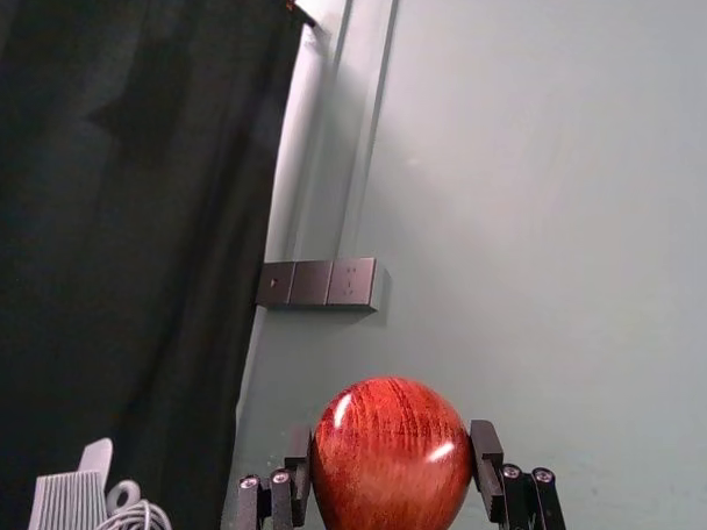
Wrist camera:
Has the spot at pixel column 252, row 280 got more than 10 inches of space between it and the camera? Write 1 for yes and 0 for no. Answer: 1
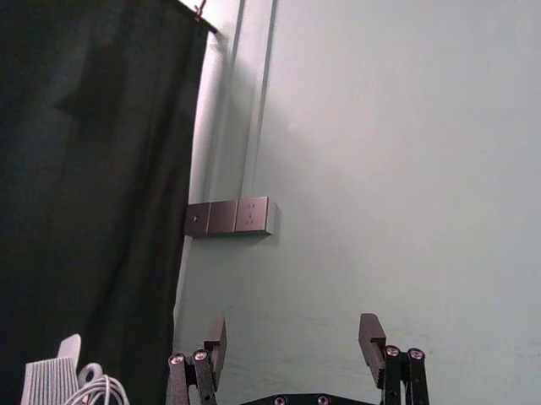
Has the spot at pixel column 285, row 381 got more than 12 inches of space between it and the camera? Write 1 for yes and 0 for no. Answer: 1
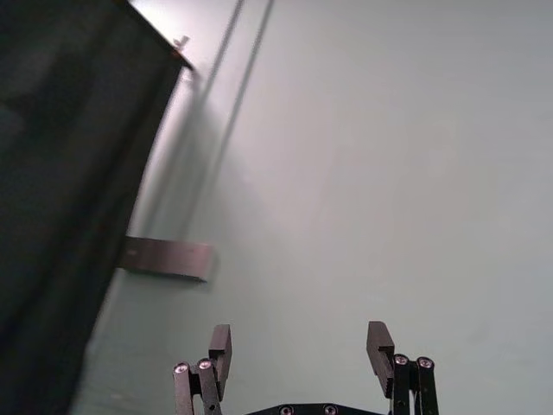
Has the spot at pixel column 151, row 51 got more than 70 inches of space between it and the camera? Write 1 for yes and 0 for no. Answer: 0
